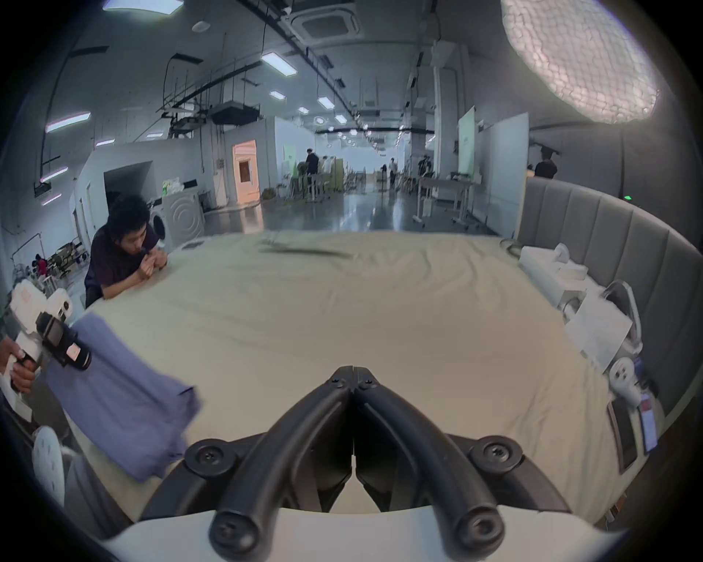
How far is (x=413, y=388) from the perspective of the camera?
0.896 feet

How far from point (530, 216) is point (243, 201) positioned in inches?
309.39

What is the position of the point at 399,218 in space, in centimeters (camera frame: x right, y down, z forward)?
(82.6, -106.7, 340.9)

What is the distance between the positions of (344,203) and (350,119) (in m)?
3.71

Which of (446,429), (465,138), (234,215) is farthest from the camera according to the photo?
(234,215)

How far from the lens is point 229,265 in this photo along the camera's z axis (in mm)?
671

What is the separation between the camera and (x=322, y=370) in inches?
12.13

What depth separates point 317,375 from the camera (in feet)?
0.98

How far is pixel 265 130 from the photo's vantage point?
540.6cm

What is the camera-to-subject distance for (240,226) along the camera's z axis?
3674 mm

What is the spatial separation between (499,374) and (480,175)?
3802 millimetres

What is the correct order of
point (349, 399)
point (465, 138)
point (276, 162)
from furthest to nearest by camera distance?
point (276, 162) → point (465, 138) → point (349, 399)

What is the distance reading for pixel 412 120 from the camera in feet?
17.61

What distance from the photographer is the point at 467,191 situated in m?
3.00

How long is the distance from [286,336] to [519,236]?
118.1 centimetres

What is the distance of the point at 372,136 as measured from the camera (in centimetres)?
568.1

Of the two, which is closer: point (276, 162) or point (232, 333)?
point (232, 333)

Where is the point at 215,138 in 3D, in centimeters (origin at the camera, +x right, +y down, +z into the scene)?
(-473.9, -500.1, 512.1)

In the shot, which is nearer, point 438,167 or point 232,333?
point 232,333

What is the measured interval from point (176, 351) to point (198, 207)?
2737 mm

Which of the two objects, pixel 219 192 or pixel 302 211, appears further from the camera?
pixel 219 192

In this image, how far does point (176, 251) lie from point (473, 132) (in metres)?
4.35

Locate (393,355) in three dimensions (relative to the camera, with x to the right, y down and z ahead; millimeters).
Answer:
(70, 125, 331)
